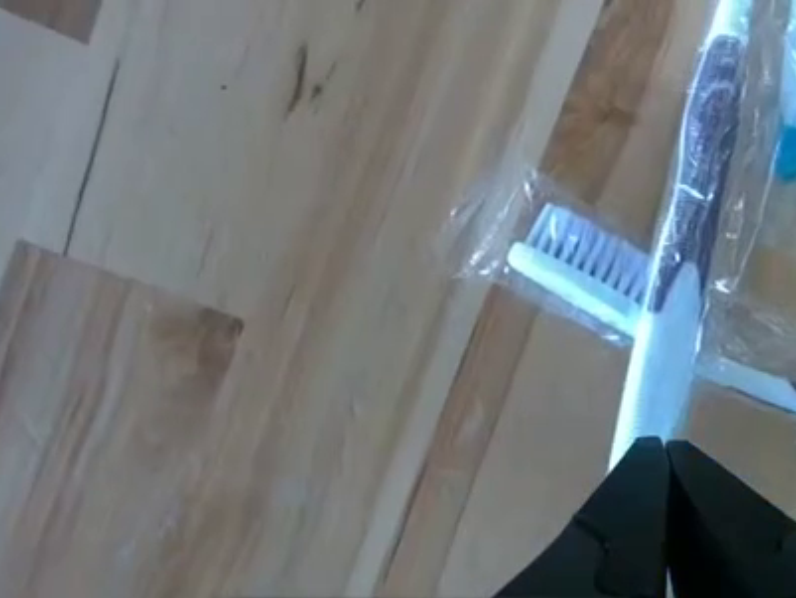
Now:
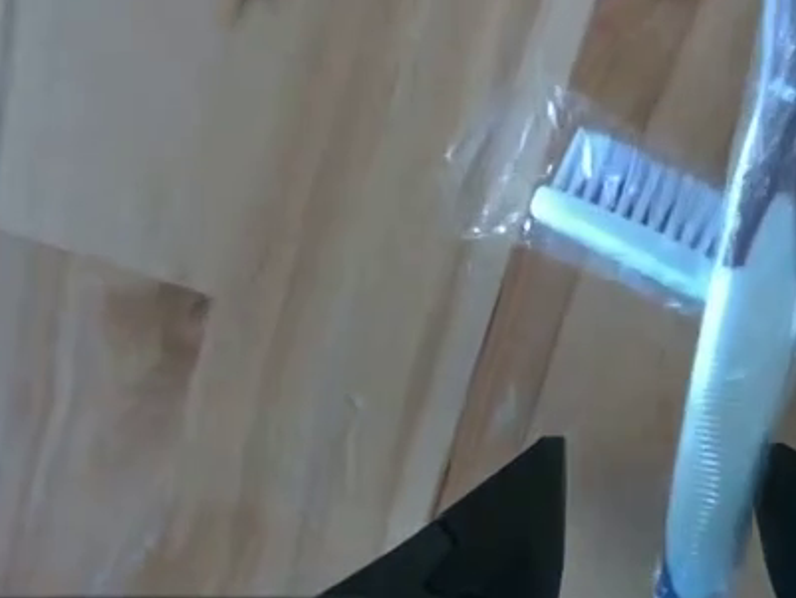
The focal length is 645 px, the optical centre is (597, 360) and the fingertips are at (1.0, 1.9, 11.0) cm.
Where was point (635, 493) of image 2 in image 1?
[571, 488]
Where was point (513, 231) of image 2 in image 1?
[493, 273]
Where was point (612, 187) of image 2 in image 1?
[570, 245]
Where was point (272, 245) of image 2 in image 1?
[300, 280]
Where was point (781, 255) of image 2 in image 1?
[687, 306]
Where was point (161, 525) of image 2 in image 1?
[181, 507]
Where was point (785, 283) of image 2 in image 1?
[689, 325]
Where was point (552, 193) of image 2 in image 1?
[525, 248]
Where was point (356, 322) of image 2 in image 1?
[361, 343]
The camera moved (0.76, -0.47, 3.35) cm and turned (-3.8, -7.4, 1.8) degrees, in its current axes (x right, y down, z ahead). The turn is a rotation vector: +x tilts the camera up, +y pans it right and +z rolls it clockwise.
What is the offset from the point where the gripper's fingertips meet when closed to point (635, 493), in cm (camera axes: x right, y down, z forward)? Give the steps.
Same point in image 1: (571, 488)
Lens distortion: small
Without the rotation = (571, 488) rotated by (3.8, 7.4, -1.8) degrees = (658, 444)
Shift in y = 444 - 493 = -49 px
Pixels from centre = 444 - 360 = 84 px
Depth = (focal length * move down - pixels from centre * move ahead) / shift = (645 * (-0.47) - 84 * 3.35) / (-49) = (-303.15 - 281.4) / (-49) = -584.55 / (-49) = 11.9 cm
Right of the camera = (x - centre x) * depth / focal length = (635 - 597) * 11.9 / 645 = 0.7 cm
Down from the camera = (y - centre y) * depth / focal length = (493 - 360) * 11.9 / 645 = 2.5 cm
From the fingertips = (right, down, depth) - fingertips = (0.7, 2.5, 11.9) - (1.0, 1.9, 11.0) = (-0.3, 0.6, 0.9) cm
If I closed now, would that point be between the fingertips? maybe
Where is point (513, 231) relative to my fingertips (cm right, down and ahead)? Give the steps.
Same point in image 1: (493, 273)
Lens distortion: small
Without the rotation = (493, 273) rotated by (3.8, 7.4, -1.8) degrees = (573, 232)
Shift in x = 573 - 513 = 60 px
Pixels from centre = 573 - 597 = -24 px
Depth = (focal length * move right - pixels from centre * move ahead) / shift = (645 * 0.76 - (-24) * 3.35) / 60 = (490.2 - (-80.4)) / 60 = 570.6 / 60 = 9.5 cm
Right of the camera = (x - centre x) * depth / focal length = (513 - 597) * 9.5 / 645 = -1.2 cm
Down from the camera = (y - centre y) * depth / focal length = (231 - 360) * 9.5 / 645 = -1.9 cm
From the fingertips = (right, down, depth) - fingertips = (-1.2, -1.9, 9.5) - (1.0, 1.9, 11.0) = (-2.2, -3.8, -1.5) cm
If I closed now, would that point be between the fingertips? no
